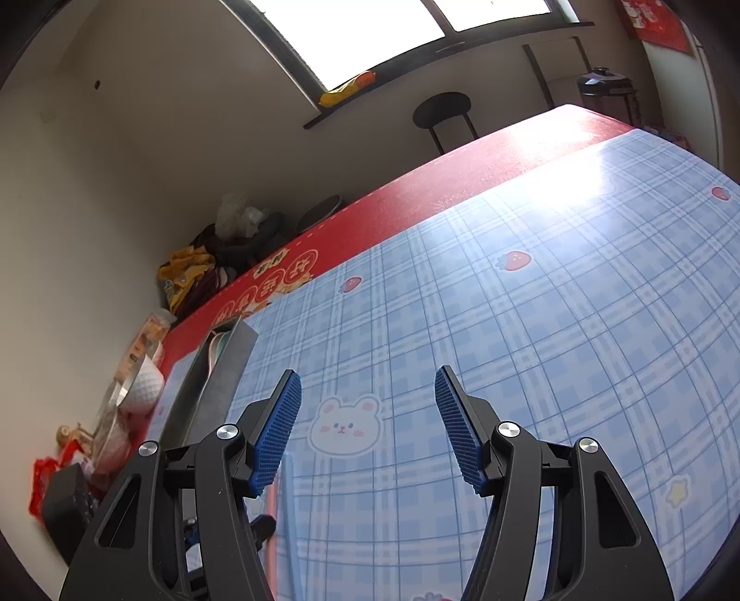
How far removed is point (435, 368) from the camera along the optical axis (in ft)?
0.622

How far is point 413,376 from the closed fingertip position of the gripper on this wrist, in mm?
76

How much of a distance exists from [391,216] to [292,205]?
3.165ft

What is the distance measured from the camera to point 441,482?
0.133m

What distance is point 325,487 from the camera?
16.9cm

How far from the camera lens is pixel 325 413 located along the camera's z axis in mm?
216

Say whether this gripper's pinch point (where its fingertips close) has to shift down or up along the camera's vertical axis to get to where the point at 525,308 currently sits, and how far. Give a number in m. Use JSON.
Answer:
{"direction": "up", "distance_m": 0.036}

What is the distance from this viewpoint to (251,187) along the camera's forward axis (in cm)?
115.3

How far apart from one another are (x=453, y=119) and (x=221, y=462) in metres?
1.231

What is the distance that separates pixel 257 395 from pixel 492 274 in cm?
26.0

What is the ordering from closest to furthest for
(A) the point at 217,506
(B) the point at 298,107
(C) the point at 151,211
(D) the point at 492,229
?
(A) the point at 217,506
(D) the point at 492,229
(B) the point at 298,107
(C) the point at 151,211

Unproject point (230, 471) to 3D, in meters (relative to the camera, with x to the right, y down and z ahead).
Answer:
(-0.037, 0.045, 0.063)

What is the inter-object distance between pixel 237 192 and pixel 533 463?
123.1 cm

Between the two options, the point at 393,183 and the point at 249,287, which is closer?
the point at 393,183

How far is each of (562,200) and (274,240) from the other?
1.195 metres

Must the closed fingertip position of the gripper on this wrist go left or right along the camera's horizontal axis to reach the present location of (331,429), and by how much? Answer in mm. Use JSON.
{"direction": "left", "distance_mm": 26}

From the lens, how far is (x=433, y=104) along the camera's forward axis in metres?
0.856

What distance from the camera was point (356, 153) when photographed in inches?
41.98

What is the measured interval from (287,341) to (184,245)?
118.7 cm

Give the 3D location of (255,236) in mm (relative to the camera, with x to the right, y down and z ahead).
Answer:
(-430, -281, 1050)

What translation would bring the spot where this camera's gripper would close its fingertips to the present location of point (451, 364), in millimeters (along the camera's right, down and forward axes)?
(57, 2, 56)

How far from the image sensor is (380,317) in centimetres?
26.0

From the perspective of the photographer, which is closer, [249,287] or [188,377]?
[188,377]

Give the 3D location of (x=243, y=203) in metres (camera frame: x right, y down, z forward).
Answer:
(-0.494, -0.425, 1.037)

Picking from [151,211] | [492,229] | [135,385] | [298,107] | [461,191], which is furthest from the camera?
[151,211]

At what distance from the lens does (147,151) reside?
3.150 feet
